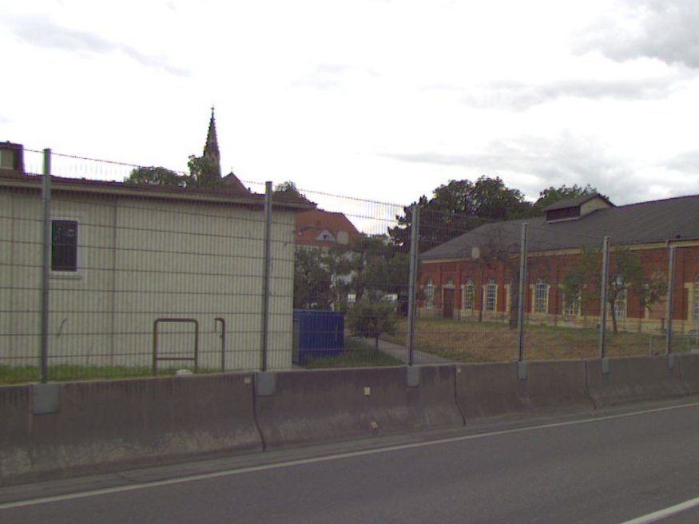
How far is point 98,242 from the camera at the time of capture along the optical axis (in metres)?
22.3

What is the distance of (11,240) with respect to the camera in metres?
21.5

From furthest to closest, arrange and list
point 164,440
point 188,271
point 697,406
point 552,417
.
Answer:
point 188,271
point 697,406
point 552,417
point 164,440

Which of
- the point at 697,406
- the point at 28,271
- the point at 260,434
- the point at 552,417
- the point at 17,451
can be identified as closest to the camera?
the point at 17,451

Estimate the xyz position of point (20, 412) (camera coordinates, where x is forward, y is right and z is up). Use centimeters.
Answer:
(697, -294, -129)

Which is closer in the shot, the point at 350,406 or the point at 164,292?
the point at 350,406

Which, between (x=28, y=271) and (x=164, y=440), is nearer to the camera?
(x=164, y=440)

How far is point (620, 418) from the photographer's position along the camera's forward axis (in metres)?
11.8

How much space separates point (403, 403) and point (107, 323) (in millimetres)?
14217

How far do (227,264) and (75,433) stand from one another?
53.8 ft

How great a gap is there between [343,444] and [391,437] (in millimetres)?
826

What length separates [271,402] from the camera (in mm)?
8863

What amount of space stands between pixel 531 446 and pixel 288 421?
110 inches

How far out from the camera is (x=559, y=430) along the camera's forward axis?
10379 mm

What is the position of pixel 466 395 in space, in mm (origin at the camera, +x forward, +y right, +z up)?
(11215, 1667, -1839)

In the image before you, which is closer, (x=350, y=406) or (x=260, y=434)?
(x=260, y=434)

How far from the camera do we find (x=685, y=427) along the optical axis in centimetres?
1088

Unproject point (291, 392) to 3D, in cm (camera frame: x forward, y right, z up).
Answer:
(908, -67, -146)

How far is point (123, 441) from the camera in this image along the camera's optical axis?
297 inches

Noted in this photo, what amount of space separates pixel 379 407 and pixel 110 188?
14.3 m

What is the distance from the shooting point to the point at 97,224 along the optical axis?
22.3 m

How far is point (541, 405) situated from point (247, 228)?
44.2ft

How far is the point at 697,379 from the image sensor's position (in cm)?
1608
